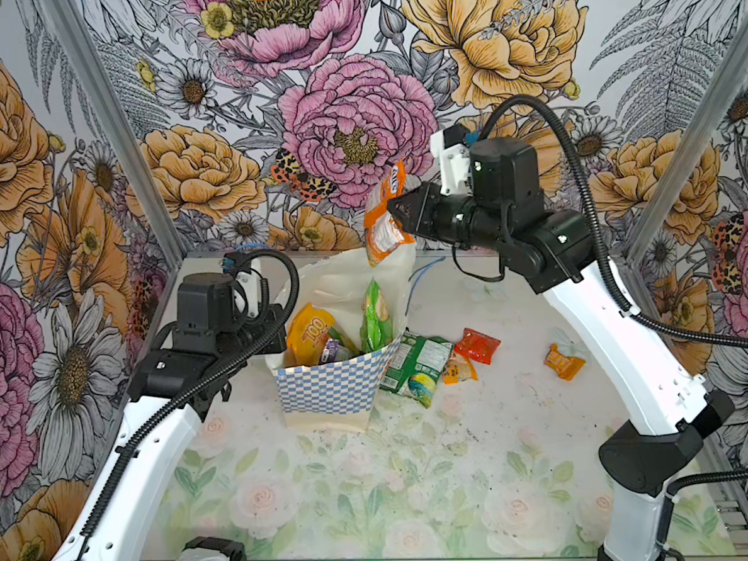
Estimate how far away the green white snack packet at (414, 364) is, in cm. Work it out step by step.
True size ≈ 13.4 cm
Edge pixels: (402, 394), (427, 335)
Size in pixels = √((427 − 402)² + (394 − 335)²) = 64 px
Focal length ≈ 480 px
Distance = focal length × true size / size in pixels = 480 × 13.4 / 64 = 100.5 cm
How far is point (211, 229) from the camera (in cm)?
120.8
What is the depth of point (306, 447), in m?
0.91
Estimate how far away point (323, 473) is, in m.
0.88
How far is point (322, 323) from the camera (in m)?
0.95
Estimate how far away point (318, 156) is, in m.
1.05
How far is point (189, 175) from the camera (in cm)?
107.9
